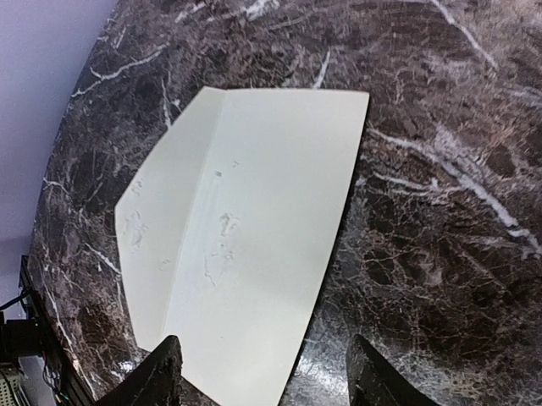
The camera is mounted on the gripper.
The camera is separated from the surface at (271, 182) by 17.6 centimetres.
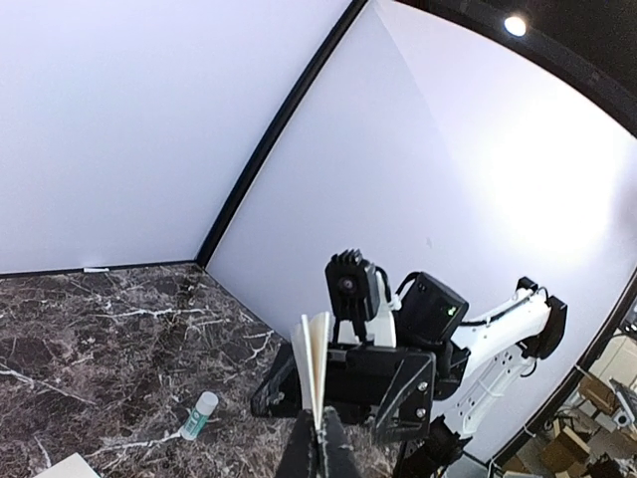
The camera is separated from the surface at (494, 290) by 71.5 centimetres.
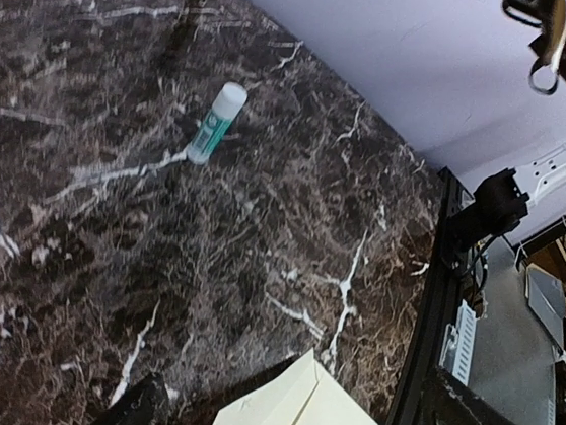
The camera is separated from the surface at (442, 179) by 68.2 centimetres.
